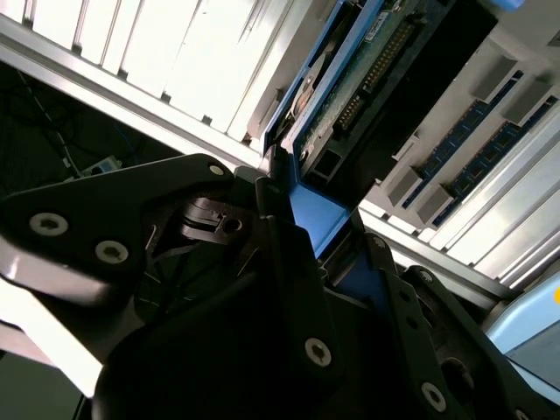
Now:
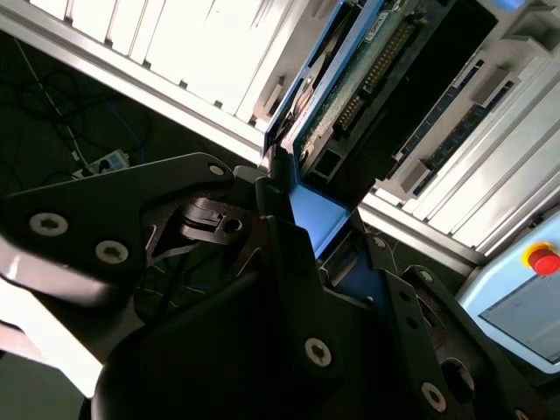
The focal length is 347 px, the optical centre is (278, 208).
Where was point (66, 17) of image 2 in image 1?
[26, 19]
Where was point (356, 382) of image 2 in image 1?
on the gripper
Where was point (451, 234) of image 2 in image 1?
[472, 265]
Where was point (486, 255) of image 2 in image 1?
[510, 287]
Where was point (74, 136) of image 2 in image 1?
[65, 143]
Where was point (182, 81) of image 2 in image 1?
[164, 94]
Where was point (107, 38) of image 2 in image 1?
[75, 44]
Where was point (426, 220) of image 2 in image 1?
[444, 249]
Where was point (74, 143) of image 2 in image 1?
[65, 150]
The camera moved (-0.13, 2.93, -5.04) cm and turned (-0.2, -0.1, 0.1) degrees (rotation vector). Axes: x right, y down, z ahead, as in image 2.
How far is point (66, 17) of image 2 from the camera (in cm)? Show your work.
Match in image 1: (26, 19)
Lens distortion: small
Without the rotation = (26, 19) rotated by (0.2, 0.1, -0.1) degrees = (26, 18)
Disparity in x = 26 - 66 = -40 px
Pixels from centre = 26 - 278 = -252 px
Depth = (focal length * move right - pixels from centre * move ahead) / disparity = (347 * (-0.13) - (-252) * (-5.04)) / (-40) = (-45.11 - 1270.08) / (-40) = -1315.19 / (-40) = 32.9 cm
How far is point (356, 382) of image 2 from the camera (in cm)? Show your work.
Match in image 1: it moves with the camera, so can't triangulate
Estimated depth ≈ 7.1 cm
